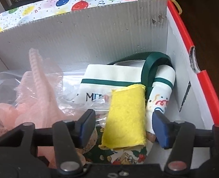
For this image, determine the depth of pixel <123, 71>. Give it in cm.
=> 23.5 cm
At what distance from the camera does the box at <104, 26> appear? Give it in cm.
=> 23.1 cm
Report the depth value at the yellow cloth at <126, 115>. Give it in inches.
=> 6.5 in
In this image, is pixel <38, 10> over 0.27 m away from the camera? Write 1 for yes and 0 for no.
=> 1
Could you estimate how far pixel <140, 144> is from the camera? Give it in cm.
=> 14.8 cm
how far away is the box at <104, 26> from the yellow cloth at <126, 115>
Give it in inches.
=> 5.0 in
